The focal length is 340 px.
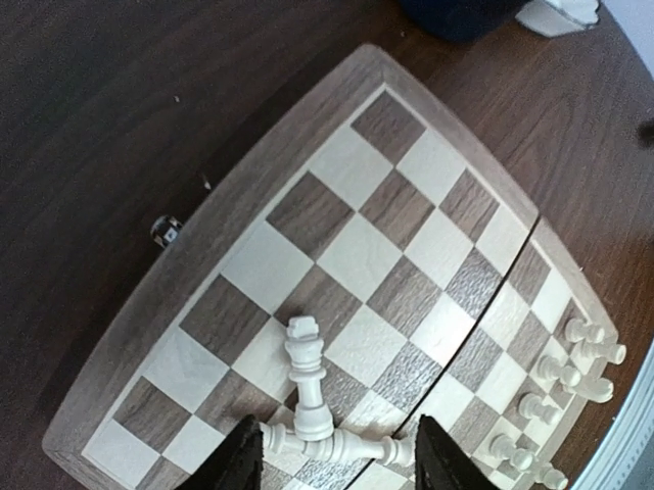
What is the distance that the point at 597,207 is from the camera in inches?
9.34

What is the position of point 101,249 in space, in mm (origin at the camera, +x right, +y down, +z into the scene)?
(-123, -3, 152)

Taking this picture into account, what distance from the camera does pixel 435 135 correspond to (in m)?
0.170

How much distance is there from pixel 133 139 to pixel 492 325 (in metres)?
0.221

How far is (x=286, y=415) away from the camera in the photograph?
0.149m

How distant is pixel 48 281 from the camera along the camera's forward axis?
5.63 inches

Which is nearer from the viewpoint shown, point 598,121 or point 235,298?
point 235,298

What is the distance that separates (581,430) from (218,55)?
40.9cm

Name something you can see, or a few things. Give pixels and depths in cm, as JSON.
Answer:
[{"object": "board", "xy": [347, 195], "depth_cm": 15.8}]

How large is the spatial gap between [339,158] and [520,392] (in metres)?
0.174

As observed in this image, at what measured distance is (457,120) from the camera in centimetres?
17.4

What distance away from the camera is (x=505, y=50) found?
0.713 ft

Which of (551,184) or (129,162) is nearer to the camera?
(129,162)

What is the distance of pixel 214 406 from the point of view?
0.463 feet

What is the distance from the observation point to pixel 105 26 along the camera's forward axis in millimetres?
149

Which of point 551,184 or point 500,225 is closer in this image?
point 500,225

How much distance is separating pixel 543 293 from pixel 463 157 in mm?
97

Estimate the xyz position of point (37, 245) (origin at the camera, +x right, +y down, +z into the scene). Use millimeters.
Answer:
(-165, -5, 141)
